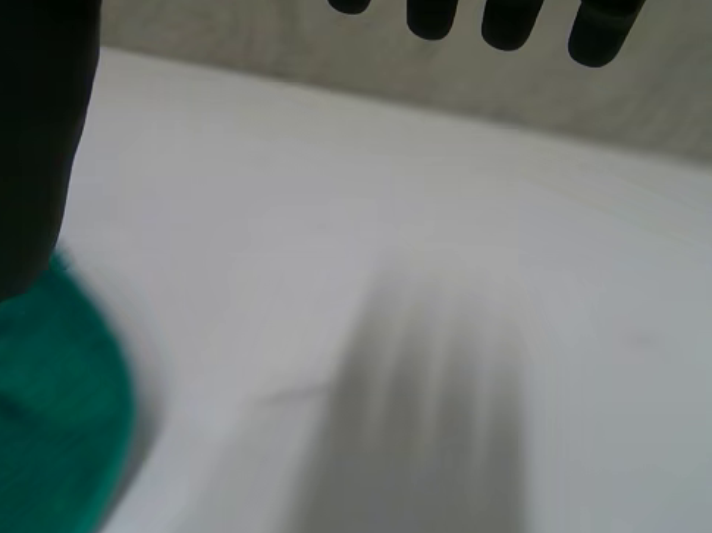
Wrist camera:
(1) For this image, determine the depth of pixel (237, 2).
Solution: The depth is 693 mm.
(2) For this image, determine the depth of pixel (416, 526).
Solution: The depth is 229 mm.
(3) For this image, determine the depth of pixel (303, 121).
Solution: The depth is 602 mm.
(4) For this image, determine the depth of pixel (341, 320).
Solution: The depth is 328 mm.
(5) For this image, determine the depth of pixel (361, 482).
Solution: The depth is 243 mm.
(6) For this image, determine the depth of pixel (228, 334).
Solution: The depth is 306 mm.
